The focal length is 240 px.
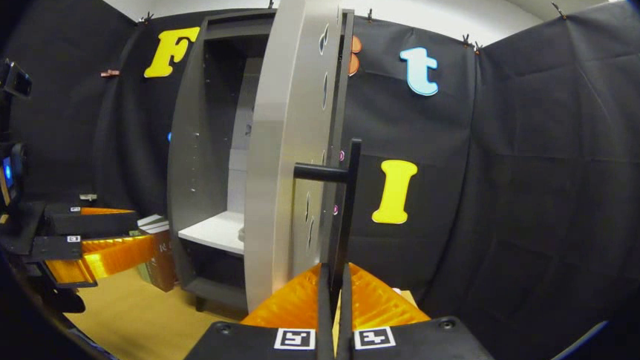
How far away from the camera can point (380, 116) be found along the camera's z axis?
87.0cm

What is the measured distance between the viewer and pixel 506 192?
70.5 cm

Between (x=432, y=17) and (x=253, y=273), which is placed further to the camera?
(x=432, y=17)

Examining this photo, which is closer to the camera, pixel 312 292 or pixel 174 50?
pixel 312 292

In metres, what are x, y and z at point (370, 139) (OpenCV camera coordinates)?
(0.193, -0.174, 0.876)

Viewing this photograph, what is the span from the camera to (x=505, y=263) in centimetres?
64.2

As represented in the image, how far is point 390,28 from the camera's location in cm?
84.9

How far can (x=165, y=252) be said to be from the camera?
0.58 m

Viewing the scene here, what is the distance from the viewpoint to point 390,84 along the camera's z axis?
860mm

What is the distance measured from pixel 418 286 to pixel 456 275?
202mm

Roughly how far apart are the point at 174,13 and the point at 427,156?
152.8 cm

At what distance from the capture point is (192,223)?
1.710 ft

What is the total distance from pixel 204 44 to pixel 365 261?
1.02 metres

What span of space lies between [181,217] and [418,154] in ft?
2.79

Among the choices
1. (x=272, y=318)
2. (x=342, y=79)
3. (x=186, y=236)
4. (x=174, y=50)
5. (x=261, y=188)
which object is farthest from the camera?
(x=174, y=50)

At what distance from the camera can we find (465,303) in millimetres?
757

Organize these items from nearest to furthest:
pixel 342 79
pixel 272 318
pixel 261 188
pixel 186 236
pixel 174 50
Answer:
pixel 272 318 → pixel 261 188 → pixel 342 79 → pixel 186 236 → pixel 174 50

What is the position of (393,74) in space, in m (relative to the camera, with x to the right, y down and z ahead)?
(0.303, -0.486, 0.857)

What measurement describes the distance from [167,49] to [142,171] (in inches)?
25.24

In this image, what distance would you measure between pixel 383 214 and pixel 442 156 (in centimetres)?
37.0

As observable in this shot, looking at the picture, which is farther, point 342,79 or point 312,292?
point 342,79

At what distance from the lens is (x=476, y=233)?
813 mm

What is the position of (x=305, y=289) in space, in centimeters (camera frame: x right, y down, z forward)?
(-0.8, 6.6, 11.4)
